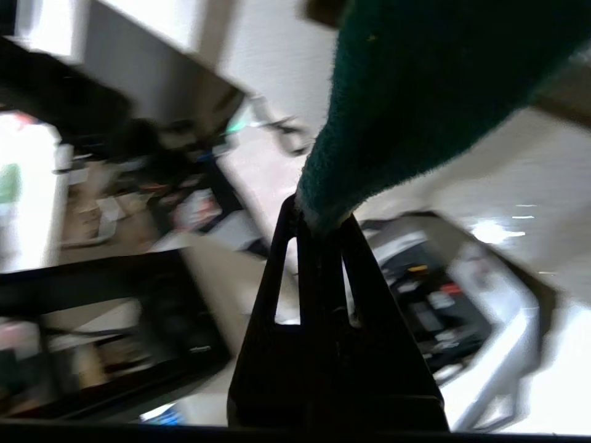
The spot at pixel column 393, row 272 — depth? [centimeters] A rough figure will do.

The spot at pixel column 393, row 272 sits 107 centimeters from the camera.

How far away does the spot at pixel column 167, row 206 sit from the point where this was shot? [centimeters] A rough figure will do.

The distance between the lens and the spot at pixel column 167, row 206 is 61 centimeters.

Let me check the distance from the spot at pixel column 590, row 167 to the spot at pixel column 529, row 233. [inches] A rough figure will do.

Taking depth into account, the spot at pixel column 590, row 167 and the spot at pixel column 529, row 233 are 2 inches apart.

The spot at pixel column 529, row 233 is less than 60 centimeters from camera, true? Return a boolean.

True

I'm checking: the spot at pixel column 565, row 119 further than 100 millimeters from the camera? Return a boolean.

True

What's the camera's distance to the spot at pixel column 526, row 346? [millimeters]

Looking through the camera, the spot at pixel column 526, row 346 is about 999 millimeters away.

